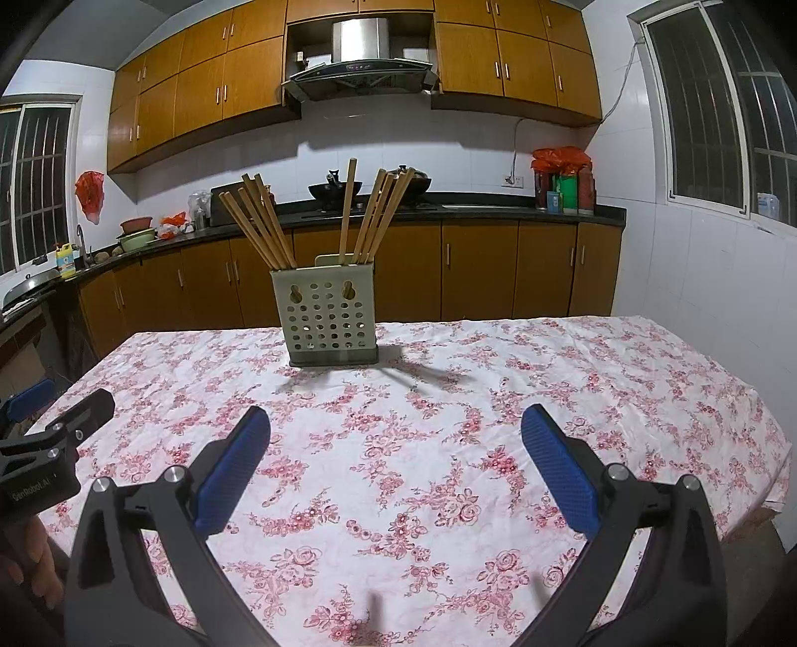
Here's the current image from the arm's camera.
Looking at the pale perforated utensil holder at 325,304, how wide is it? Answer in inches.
Looks like 5.1 in.
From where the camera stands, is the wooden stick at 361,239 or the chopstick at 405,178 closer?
The chopstick is nearer.
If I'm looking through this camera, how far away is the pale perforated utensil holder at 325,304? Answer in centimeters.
39.2 cm from the camera.
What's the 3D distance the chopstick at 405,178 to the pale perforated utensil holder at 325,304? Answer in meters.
It's about 0.189 m.
